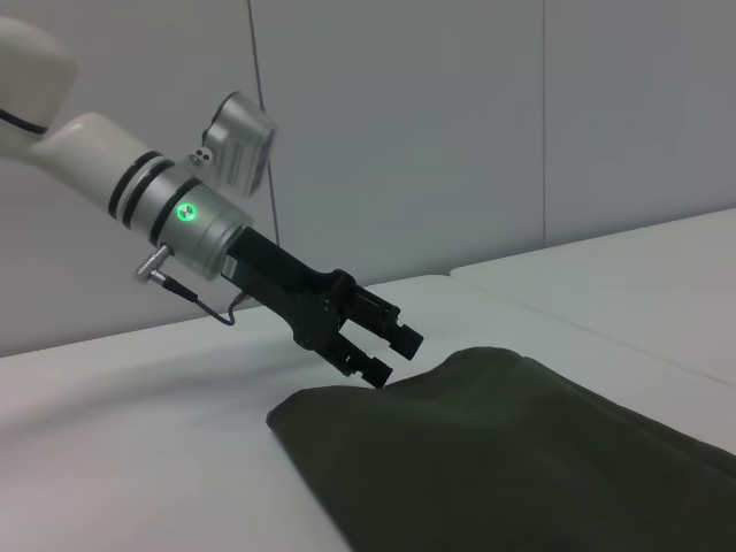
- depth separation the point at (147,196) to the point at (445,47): 14.6 inches
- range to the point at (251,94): 30.9 inches
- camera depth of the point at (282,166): 32.1 inches
